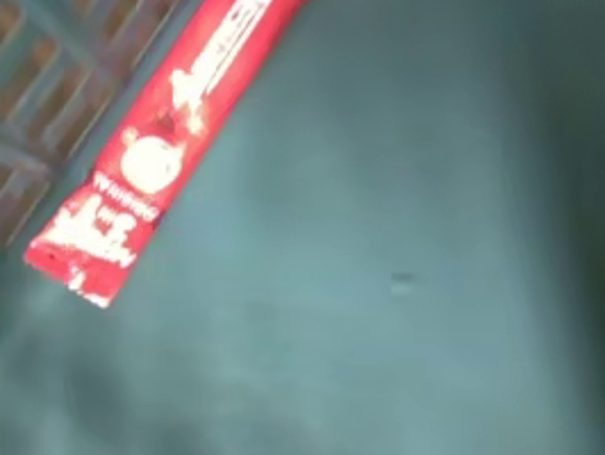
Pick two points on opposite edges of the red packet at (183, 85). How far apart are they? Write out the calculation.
Actual size ~ 2.7 cm
Endpoints: (159, 69), (227, 115)
Size in pixels = sqrt((227 - 159)**2 + (115 - 69)**2) = 82 px
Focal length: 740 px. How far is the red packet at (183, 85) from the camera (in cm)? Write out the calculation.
Distance from the camera = focal length * actual size / size in pixels = 740 * 2.7 / 82 = 24.4 cm
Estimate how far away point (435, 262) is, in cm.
25.0
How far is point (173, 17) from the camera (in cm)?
24.4
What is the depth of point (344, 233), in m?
0.253
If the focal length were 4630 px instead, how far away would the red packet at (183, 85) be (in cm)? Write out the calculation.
Distance from the camera = focal length * actual size / size in pixels = 4630 * 2.7 / 82 = 152.5 cm
